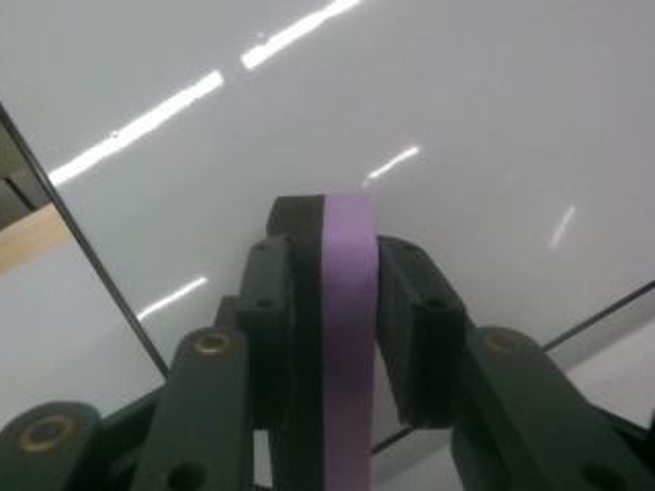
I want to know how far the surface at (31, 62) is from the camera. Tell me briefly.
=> About 14.5 centimetres.
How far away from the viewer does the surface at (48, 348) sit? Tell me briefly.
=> Maybe 28.8 centimetres.
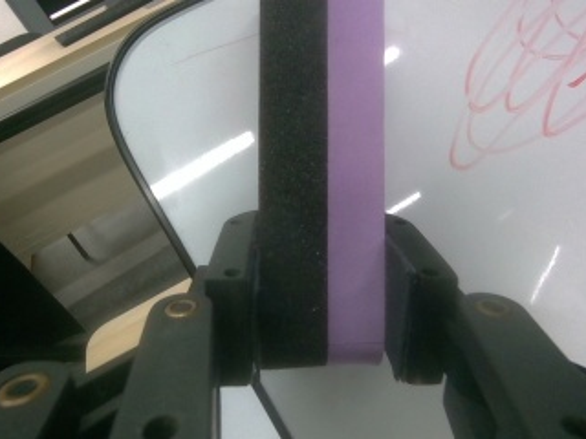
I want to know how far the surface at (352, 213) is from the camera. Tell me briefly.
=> About 8.6 centimetres.
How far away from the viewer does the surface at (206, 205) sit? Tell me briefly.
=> Maybe 13.6 centimetres.
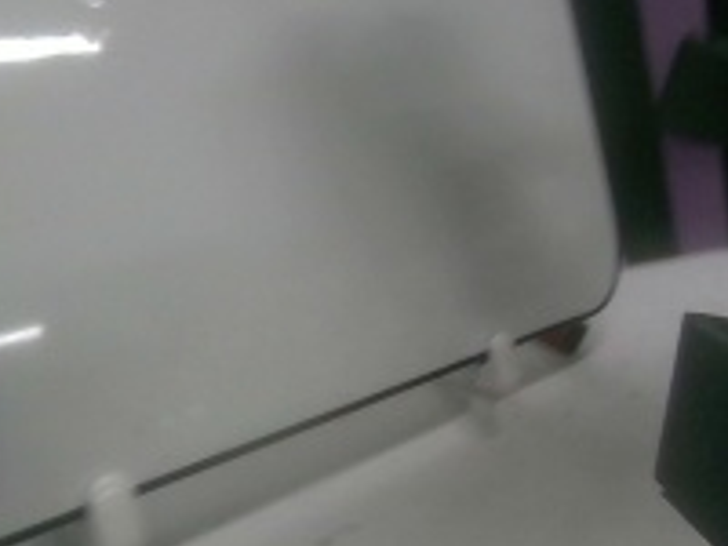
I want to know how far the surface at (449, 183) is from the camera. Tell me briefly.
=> About 29.7 centimetres.
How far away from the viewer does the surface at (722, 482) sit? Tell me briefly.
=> Maybe 9.0 centimetres.
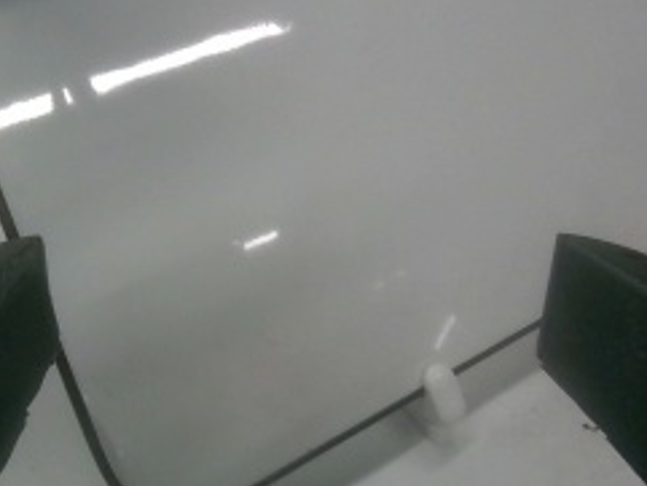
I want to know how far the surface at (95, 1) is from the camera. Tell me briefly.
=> About 17.4 centimetres.
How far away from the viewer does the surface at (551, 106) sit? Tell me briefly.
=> Maybe 26.0 centimetres.
